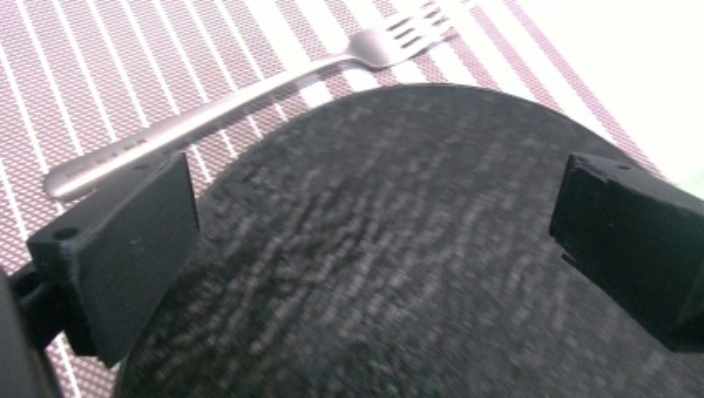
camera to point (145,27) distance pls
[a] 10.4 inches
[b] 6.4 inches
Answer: [b] 6.4 inches
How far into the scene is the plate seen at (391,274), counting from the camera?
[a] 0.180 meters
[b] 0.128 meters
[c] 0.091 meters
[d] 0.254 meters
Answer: [b] 0.128 meters
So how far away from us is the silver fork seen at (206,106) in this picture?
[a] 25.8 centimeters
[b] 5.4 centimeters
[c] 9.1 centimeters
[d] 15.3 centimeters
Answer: [d] 15.3 centimeters
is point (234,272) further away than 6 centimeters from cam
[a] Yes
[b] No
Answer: [a] Yes
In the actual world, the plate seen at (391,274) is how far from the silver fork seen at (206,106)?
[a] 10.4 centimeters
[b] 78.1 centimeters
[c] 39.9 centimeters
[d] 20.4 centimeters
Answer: [a] 10.4 centimeters
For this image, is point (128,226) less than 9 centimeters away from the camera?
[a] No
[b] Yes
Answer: [b] Yes
